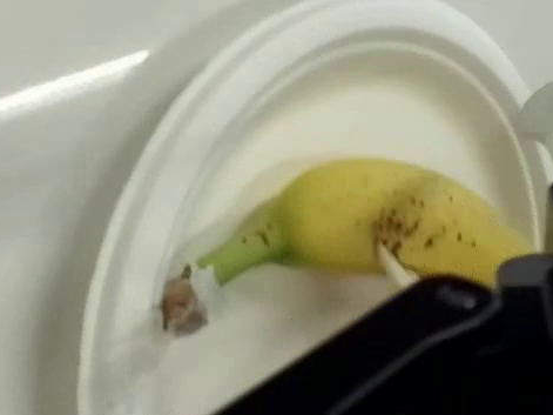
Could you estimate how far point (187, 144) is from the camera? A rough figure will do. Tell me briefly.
Roughly 25 cm from the viewpoint.
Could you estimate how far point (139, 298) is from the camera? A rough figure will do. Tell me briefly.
Roughly 25 cm from the viewpoint.
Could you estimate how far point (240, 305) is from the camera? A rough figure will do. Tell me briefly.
Roughly 29 cm from the viewpoint.
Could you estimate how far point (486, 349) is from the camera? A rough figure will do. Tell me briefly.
Roughly 12 cm from the viewpoint.
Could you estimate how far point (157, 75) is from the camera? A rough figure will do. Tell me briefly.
Roughly 26 cm from the viewpoint.
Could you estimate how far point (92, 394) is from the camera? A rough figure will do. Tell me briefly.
Roughly 25 cm from the viewpoint.
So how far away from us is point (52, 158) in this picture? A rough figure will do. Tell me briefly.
Estimated at 24 cm.
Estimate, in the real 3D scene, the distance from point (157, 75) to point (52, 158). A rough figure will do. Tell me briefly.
Roughly 4 cm in a straight line.
